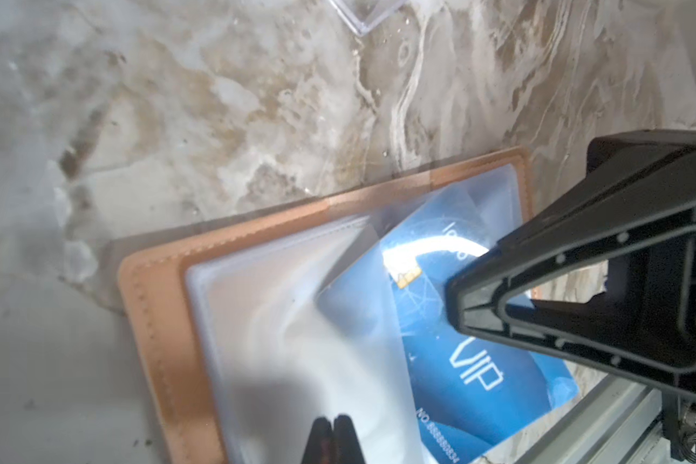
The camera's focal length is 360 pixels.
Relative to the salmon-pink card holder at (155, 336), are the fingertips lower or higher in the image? The fingertips are lower in the image.
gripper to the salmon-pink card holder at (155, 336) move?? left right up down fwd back Expressed in the hand's own frame, the displacement to the salmon-pink card holder at (155, 336) is 0.042 meters left, 0.026 meters up and 0.009 meters forward.
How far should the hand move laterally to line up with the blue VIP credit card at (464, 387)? I need to move sideways to line up with the blue VIP credit card at (464, 387), and the move is 0.046 meters right.
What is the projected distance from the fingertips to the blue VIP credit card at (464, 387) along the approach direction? Along the tool axis, the blue VIP credit card at (464, 387) sits beyond the tool tip by 0.027 meters.
